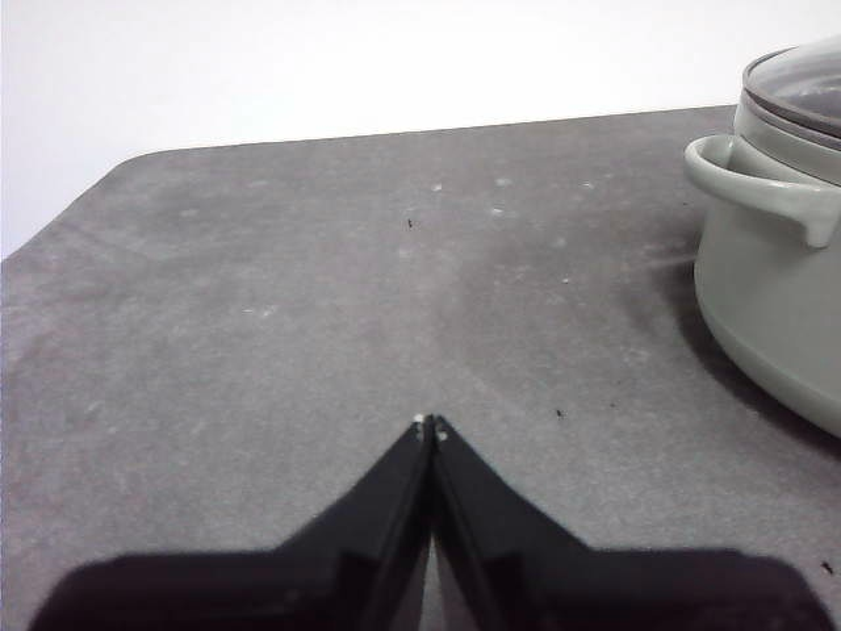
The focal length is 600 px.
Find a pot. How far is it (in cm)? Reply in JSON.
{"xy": [769, 253], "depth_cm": 25.7}
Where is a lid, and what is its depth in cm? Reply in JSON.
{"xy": [795, 84], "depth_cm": 29.5}
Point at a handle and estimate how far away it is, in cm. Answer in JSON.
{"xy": [807, 200], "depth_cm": 22.3}
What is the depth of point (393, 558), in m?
0.084
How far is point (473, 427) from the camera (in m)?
0.300
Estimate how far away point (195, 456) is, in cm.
29.6
